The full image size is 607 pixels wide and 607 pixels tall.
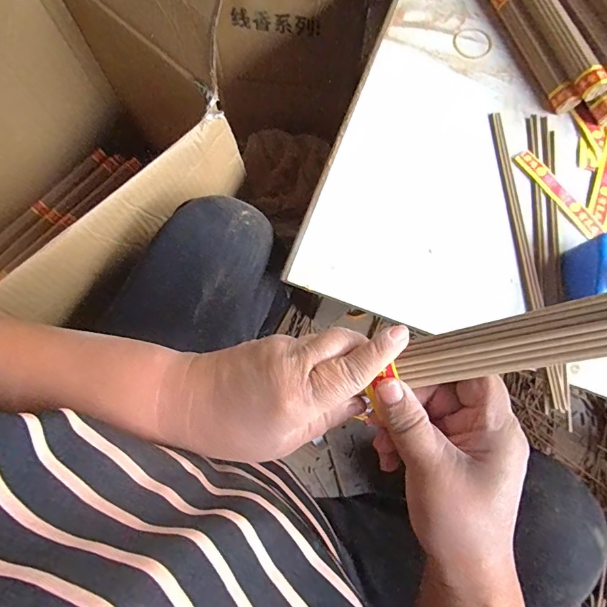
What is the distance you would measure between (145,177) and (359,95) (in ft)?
0.837

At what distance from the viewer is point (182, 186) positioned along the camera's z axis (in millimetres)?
491

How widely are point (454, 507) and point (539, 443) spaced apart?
2.263 feet

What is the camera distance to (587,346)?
0.615ft

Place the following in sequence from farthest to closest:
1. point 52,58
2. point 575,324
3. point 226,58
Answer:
point 226,58 → point 52,58 → point 575,324

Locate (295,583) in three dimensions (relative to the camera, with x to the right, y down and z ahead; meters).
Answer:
(-0.004, 0.136, 0.200)

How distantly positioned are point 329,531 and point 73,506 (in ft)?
0.788

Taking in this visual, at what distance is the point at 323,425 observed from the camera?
0.232 meters

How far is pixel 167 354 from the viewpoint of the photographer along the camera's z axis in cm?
23.9

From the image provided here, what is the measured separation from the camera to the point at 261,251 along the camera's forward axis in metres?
0.423

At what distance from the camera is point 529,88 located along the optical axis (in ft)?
1.530

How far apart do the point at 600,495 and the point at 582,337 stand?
786 mm

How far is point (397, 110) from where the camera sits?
460 millimetres

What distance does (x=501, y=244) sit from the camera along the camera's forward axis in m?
0.415

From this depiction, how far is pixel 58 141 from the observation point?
2.373ft

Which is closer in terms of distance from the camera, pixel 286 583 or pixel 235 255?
pixel 286 583

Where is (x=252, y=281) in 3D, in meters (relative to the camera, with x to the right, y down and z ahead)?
(-0.052, -0.022, 0.419)

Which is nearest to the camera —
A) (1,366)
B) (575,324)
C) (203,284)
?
(575,324)

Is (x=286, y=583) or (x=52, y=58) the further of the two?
(x=52, y=58)

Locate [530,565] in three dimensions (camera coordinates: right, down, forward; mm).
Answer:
(178, 206, 324)

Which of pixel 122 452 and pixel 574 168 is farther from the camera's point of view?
pixel 574 168

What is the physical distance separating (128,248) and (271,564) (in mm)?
398

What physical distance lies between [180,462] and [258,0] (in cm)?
68.4
